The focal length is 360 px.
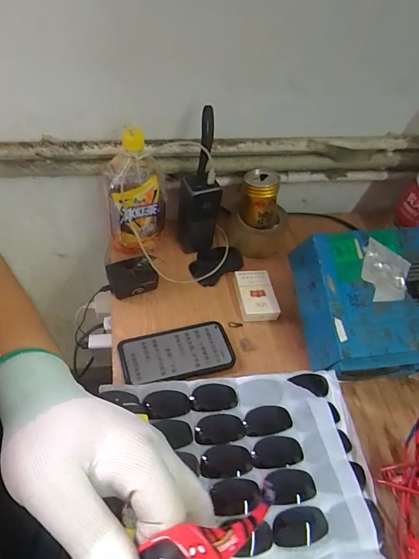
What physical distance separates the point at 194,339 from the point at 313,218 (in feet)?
1.27

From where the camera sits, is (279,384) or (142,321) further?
(142,321)

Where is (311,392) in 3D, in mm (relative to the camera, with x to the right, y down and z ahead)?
(119, 136, 429)

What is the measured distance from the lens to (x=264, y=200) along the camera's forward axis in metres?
0.64

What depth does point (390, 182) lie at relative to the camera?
78.1 centimetres

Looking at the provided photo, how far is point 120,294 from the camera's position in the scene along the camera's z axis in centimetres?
57.6

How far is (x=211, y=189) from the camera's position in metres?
0.58

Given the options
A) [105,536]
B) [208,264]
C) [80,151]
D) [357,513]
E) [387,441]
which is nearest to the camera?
[105,536]

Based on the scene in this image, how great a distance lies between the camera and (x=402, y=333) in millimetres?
495

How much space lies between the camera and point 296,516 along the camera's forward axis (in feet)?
1.20

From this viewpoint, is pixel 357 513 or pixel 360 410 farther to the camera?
pixel 360 410

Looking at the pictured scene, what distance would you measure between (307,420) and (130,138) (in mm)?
423

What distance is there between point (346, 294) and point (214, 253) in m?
0.25

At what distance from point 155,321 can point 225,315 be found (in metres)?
0.11

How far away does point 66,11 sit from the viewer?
500 mm

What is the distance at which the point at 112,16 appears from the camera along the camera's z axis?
486mm

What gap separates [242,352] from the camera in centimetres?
55.4

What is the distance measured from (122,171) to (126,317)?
0.23 meters

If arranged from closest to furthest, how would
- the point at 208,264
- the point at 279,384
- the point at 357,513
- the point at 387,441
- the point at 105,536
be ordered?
1. the point at 105,536
2. the point at 357,513
3. the point at 279,384
4. the point at 387,441
5. the point at 208,264

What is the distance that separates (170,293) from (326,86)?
16.98 inches

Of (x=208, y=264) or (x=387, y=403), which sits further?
(x=208, y=264)

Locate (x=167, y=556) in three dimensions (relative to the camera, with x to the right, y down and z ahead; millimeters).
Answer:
(-22, 142, 167)

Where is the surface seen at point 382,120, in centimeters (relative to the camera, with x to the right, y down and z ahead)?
(33.8, -30.7, 81.8)
